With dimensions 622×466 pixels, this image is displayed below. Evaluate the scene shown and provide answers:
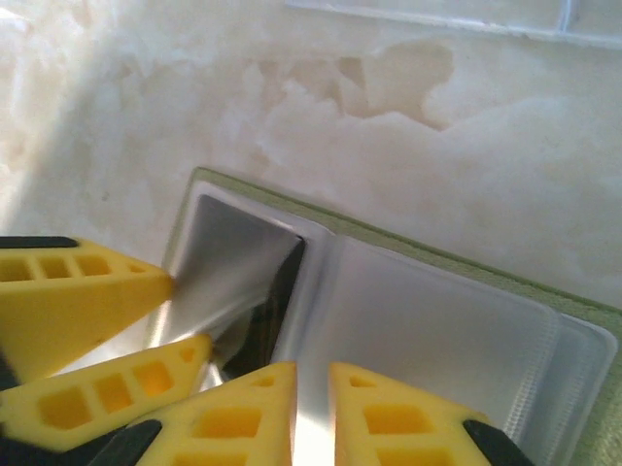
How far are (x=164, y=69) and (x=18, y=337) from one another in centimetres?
13.1

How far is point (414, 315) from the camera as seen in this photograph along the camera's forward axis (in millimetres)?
113

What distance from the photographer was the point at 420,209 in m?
0.12

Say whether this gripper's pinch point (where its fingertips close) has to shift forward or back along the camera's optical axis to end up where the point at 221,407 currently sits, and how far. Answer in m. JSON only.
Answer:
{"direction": "back", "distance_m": 0.023}

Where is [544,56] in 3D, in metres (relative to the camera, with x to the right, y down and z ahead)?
(0.063, -0.049, 0.103)

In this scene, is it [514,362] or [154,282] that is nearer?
[514,362]

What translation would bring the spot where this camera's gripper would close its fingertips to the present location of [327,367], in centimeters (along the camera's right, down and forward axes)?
(0.5, 0.7, 3.1)

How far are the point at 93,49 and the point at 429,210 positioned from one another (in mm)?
212

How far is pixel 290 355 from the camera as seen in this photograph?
0.428 ft

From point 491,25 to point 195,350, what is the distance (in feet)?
0.44

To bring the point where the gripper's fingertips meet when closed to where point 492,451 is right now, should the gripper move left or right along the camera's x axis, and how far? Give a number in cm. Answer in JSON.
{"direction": "right", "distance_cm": 2.6}

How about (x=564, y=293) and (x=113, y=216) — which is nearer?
(x=564, y=293)

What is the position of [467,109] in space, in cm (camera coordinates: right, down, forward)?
(4.6, -3.8, 11.2)

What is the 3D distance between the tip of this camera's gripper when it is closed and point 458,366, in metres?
0.04

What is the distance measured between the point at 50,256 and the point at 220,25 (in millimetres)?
117

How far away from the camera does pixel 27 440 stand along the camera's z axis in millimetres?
80

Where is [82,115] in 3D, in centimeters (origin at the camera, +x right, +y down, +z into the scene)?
(-13.1, -7.0, 21.6)

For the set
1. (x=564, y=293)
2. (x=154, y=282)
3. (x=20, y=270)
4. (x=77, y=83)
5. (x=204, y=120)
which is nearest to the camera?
(x=564, y=293)

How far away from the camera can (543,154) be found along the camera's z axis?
10.1cm

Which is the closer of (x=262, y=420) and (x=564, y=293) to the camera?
(x=262, y=420)

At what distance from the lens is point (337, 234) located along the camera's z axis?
12.9cm

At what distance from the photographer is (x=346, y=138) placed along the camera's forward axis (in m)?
0.13

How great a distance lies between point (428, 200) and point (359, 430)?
0.07 m

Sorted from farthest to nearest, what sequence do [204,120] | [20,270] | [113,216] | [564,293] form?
1. [113,216]
2. [204,120]
3. [20,270]
4. [564,293]

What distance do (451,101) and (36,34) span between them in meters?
0.28

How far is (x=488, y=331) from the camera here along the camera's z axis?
4.03 inches

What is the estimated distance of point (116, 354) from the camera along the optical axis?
0.18m
